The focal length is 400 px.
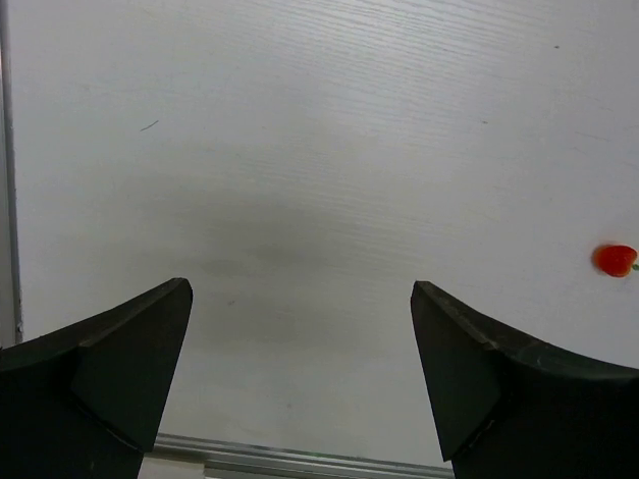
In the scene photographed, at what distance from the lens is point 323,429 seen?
1.124 feet

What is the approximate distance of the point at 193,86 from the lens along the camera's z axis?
0.25 metres

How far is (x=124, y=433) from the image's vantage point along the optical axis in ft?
0.33

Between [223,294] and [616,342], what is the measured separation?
31.7 centimetres

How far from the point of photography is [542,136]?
0.27 meters

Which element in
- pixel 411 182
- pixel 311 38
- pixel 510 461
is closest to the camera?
pixel 510 461

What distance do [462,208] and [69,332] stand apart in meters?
0.25

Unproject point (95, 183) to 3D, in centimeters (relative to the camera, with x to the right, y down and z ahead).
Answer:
(-15.4, -3.8, 27.1)

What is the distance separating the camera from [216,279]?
0.29 m

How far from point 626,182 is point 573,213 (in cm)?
4.0

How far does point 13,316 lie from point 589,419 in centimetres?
36.8

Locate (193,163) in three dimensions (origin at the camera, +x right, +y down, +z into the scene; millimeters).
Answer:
(-85, -51, 268)

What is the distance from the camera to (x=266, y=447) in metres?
0.35

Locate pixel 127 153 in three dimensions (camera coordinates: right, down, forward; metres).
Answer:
(-0.128, -0.058, 0.265)

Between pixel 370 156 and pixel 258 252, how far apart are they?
0.10 meters

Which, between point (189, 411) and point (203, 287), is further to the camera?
point (189, 411)

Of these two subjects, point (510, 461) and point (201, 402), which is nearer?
point (510, 461)

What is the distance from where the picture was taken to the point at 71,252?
0.28 meters

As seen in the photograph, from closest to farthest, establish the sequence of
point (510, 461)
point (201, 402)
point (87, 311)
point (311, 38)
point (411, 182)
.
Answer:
point (510, 461) → point (311, 38) → point (411, 182) → point (87, 311) → point (201, 402)

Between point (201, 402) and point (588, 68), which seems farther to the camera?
point (201, 402)

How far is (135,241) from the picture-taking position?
0.933 ft

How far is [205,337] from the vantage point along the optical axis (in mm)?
310

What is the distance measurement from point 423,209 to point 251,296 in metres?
0.14
